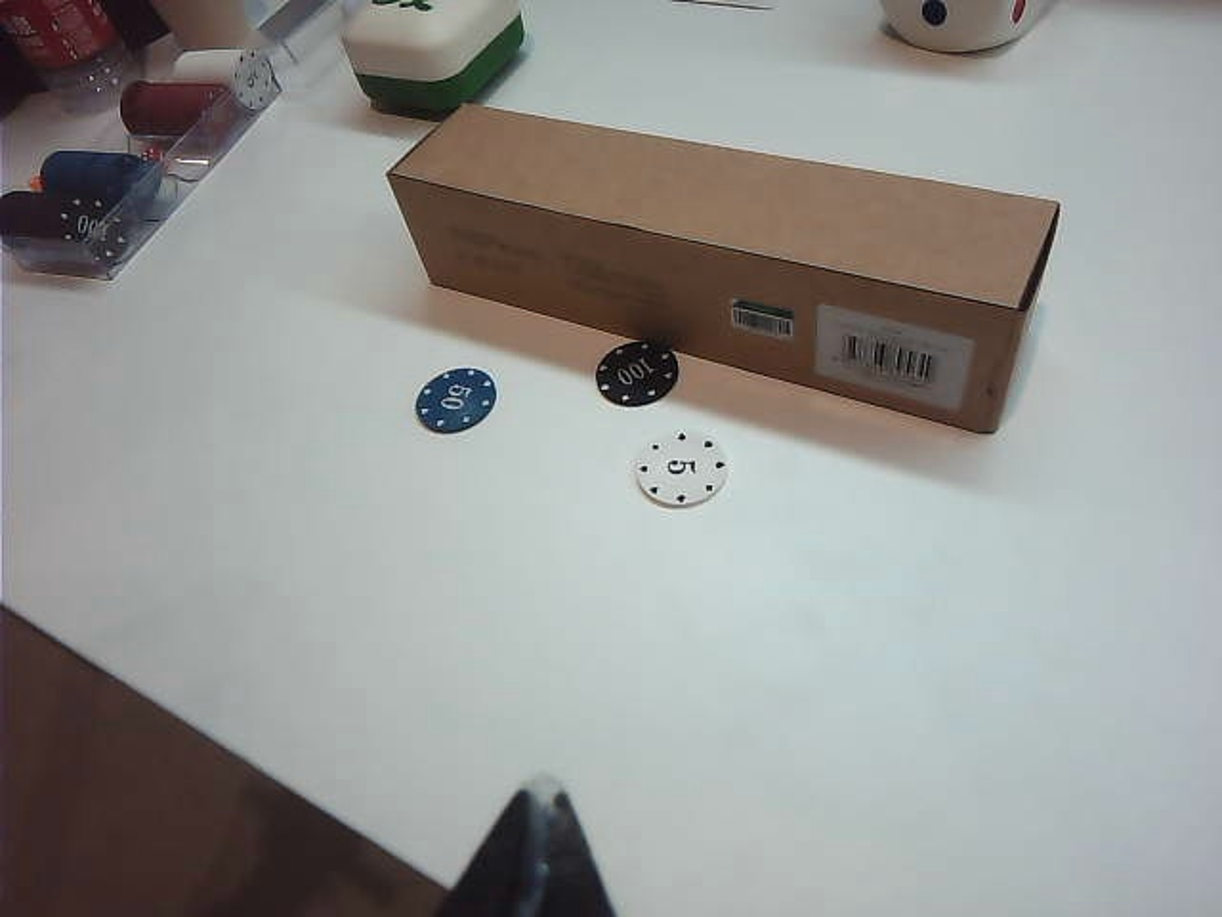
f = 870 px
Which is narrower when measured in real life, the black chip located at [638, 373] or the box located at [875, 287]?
black chip
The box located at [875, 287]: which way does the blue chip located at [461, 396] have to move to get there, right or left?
right
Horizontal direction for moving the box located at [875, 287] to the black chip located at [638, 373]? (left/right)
left
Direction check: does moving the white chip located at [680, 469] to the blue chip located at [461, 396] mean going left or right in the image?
left
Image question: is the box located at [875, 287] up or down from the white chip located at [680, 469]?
up
